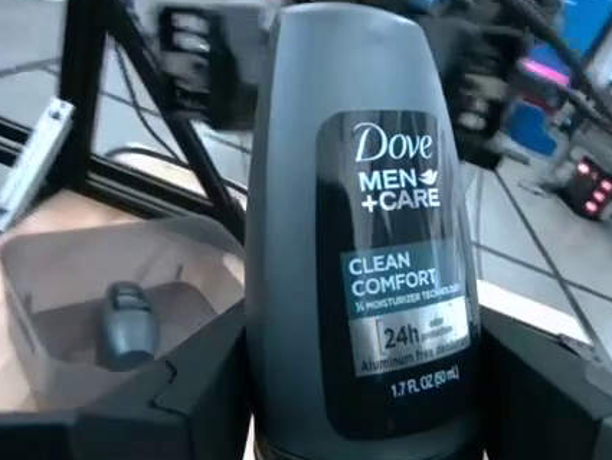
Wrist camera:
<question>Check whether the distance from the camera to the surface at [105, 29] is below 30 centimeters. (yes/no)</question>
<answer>no</answer>
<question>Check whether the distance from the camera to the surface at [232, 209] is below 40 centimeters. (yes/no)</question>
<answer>no</answer>
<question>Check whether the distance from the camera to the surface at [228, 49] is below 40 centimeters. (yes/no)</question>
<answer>yes</answer>
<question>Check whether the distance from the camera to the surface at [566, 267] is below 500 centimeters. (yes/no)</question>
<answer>yes</answer>
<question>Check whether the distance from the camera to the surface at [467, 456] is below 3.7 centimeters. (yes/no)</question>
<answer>no</answer>
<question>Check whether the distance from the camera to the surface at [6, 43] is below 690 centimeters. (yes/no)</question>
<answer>yes</answer>
